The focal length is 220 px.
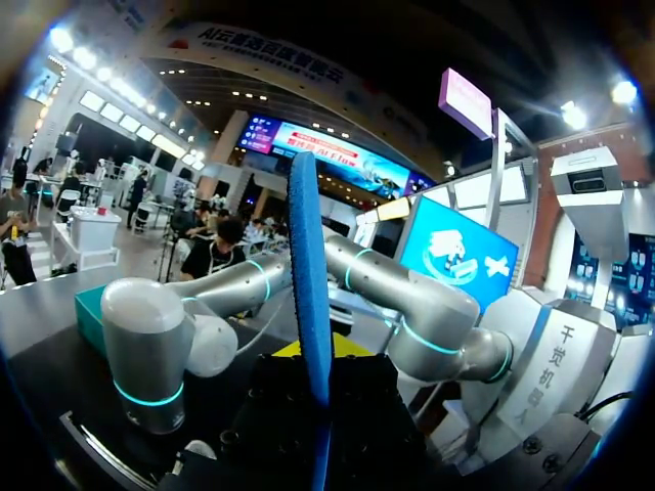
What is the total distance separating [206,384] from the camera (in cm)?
51.3

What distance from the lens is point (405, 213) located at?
5355 mm

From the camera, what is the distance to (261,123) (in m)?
5.94

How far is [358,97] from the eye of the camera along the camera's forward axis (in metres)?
4.43

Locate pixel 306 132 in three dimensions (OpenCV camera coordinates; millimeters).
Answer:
(-608, -3686, 6034)

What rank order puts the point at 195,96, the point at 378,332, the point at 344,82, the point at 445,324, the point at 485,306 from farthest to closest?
the point at 195,96, the point at 344,82, the point at 378,332, the point at 485,306, the point at 445,324

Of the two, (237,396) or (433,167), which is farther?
(433,167)

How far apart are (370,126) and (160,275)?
5386 millimetres

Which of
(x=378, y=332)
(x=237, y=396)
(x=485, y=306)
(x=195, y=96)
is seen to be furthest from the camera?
(x=195, y=96)

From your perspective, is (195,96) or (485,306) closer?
(485,306)

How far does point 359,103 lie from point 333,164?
7.051ft

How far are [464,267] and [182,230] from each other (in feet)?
10.17

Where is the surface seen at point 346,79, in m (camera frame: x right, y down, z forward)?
(0.520, -4.361, 4.228)

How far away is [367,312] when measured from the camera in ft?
7.06

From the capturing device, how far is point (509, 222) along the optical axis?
2135 millimetres

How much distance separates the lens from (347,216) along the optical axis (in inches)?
263.23

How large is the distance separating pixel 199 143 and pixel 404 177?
712.6 cm

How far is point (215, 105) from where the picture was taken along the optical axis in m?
5.54

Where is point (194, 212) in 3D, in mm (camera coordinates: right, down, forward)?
(-1923, -563, 2732)

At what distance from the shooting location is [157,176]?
441.5 centimetres

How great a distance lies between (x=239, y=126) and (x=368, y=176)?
449.7 cm

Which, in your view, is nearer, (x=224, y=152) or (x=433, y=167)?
(x=433, y=167)

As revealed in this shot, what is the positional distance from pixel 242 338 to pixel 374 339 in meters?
2.82
